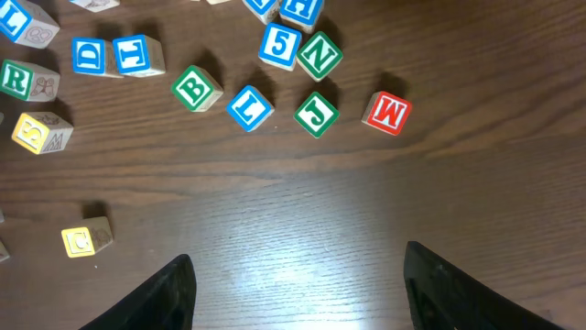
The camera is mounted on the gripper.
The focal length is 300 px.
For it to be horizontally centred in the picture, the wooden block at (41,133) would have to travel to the right.
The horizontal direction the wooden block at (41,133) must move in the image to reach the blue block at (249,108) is right.
